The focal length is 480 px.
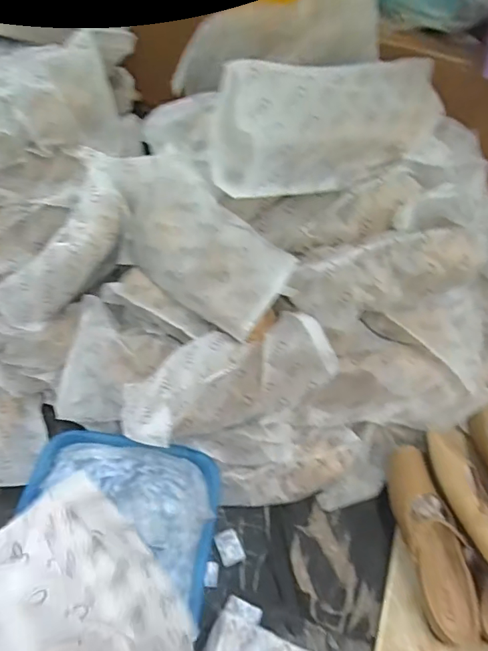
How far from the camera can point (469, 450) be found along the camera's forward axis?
72.6 centimetres

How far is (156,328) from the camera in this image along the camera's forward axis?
64.8 centimetres

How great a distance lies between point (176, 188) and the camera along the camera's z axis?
57.5 cm

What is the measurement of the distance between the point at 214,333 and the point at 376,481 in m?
0.325

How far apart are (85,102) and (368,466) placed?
66.0 cm

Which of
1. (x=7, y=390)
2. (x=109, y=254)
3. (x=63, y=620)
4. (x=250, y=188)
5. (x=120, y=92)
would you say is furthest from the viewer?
(x=120, y=92)

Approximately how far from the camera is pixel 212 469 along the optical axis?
62.9cm

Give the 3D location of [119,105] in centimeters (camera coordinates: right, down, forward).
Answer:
(-21.2, -37.7, 82.0)

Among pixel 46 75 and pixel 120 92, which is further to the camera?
pixel 120 92

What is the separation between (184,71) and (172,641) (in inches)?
27.68

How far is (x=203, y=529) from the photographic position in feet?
1.893

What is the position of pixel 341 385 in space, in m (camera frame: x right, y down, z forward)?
(0.130, 0.080, 0.640)

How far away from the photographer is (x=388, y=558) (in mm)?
643

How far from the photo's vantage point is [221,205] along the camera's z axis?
603mm

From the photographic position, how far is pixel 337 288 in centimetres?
54.8

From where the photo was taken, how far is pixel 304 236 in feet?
1.926

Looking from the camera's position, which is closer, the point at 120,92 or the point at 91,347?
the point at 91,347

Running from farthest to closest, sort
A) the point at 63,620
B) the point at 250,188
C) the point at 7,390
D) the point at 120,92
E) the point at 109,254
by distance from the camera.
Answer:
the point at 120,92 → the point at 7,390 → the point at 109,254 → the point at 250,188 → the point at 63,620

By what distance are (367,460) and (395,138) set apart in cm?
44.1

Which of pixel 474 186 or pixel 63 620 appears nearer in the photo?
pixel 63 620

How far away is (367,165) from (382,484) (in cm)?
43.9

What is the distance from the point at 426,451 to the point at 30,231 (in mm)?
628

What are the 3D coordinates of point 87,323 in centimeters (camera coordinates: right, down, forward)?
(-20.8, -0.2, 63.5)
